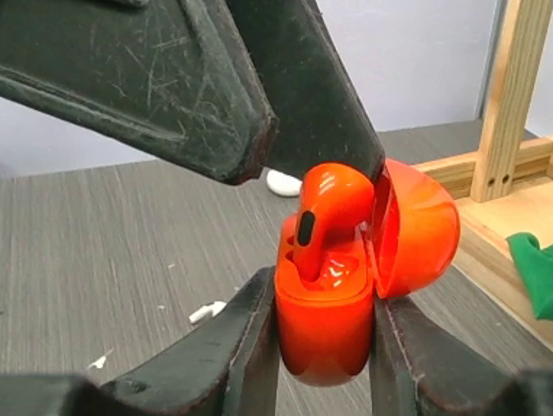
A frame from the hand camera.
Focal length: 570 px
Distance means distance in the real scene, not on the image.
Determine the distance from the spot at (427, 210) to the spot at (186, 329).
Around 0.377 m
The spot at (388, 209): less than 0.22 m from camera? Reply YES or NO.
YES
Kindly provide the distance between the spot at (388, 209) and the spot at (281, 21).
Around 0.059 m
distance from camera to the spot at (427, 210)?
Around 0.109 m
Checking: how far is the spot at (524, 186) from my camera right now?
Around 0.645 m
For the spot at (284, 335) and the spot at (86, 242), whose distance to the camera is larger?
The spot at (86, 242)
